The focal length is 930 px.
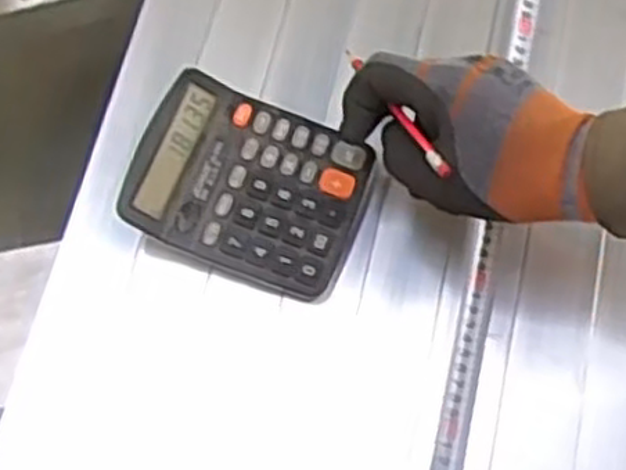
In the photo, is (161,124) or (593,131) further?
(161,124)

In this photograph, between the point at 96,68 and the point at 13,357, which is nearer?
the point at 13,357

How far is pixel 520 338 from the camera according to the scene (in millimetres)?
627

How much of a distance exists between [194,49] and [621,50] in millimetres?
316

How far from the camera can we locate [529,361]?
625 mm

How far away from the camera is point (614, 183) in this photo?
0.475 metres

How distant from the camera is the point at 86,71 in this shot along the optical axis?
142.6 centimetres

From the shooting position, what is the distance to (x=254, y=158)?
2.030 ft

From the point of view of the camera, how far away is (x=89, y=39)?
139.1cm

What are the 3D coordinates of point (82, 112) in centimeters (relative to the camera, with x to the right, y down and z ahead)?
(-35.3, -18.6, 147.2)

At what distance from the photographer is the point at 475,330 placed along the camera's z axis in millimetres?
588

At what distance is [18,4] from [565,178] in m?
0.690

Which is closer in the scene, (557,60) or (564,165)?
(564,165)

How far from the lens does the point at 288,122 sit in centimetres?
63.1

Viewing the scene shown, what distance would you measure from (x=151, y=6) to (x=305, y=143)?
0.180 m

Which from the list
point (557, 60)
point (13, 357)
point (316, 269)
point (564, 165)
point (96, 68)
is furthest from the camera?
point (96, 68)

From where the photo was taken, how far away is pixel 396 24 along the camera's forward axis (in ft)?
2.240

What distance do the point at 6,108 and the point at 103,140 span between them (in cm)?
81.6

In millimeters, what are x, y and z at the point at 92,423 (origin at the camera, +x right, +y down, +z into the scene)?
(-155, 133, 658)

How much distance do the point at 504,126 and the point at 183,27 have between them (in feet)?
1.022

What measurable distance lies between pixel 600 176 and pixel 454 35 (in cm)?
23.6

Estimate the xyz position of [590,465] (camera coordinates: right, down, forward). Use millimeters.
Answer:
(186, 154, 604)

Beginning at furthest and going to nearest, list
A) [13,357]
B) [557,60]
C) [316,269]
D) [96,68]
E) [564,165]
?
[96,68] > [13,357] > [557,60] > [316,269] > [564,165]
